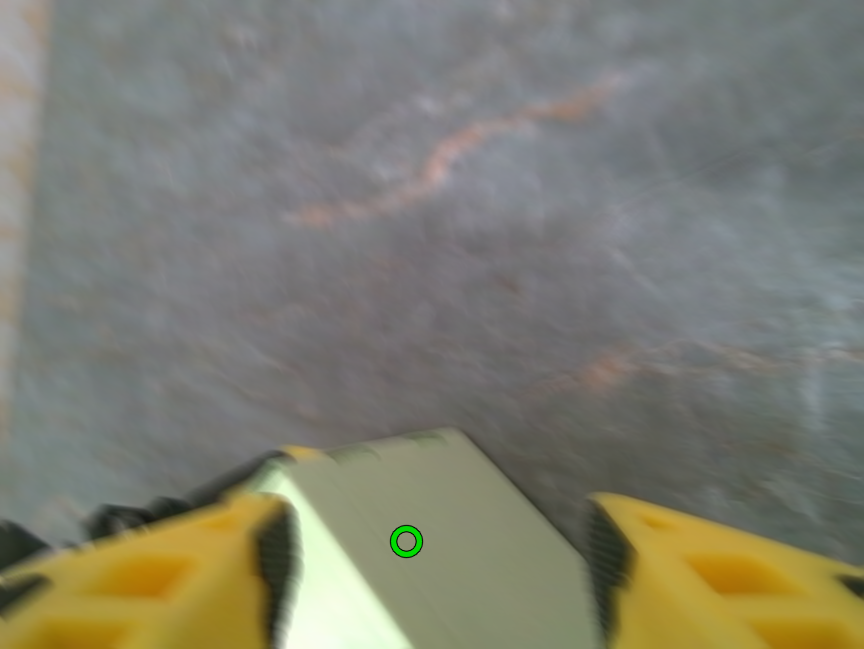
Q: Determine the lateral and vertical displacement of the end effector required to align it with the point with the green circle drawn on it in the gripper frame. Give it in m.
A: 0.009 left, then 0.046 down
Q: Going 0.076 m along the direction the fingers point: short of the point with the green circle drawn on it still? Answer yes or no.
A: No.
